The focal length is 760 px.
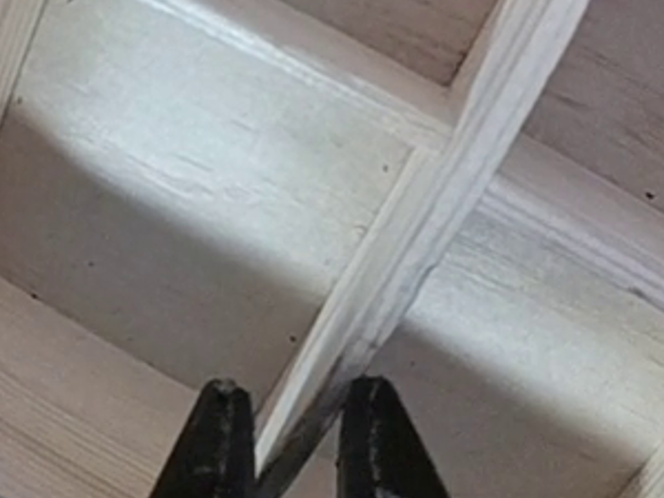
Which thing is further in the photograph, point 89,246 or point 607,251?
point 89,246

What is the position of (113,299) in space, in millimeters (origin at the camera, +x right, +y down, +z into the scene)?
(-41, 10, 141)

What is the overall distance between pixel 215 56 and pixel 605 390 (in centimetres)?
9.4

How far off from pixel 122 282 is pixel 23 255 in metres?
0.021

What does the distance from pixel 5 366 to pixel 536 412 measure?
98 mm

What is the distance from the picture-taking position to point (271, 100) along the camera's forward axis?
0.414ft

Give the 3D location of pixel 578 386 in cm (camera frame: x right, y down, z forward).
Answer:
(4.6, 2.6, 13.7)

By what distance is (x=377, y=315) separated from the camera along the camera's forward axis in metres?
0.084

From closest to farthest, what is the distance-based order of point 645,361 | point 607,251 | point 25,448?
point 607,251 < point 25,448 < point 645,361

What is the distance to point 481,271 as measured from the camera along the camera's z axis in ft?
0.429

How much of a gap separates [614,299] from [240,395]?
8.2cm

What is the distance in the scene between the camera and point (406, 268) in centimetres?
8.2

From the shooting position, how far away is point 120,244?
0.449 ft

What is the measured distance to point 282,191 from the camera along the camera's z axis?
0.131 metres

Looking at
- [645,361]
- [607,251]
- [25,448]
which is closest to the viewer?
[607,251]

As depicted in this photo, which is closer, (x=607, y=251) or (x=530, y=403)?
(x=607, y=251)

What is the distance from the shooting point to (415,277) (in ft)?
0.273

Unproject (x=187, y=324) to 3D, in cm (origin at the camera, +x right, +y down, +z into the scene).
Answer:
(-2.7, 1.4, 14.1)

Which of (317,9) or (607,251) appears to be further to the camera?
(317,9)

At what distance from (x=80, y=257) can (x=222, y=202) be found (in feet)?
0.100

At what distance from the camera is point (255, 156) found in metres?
0.129

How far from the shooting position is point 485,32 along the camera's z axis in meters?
0.114

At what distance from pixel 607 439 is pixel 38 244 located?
11.6cm
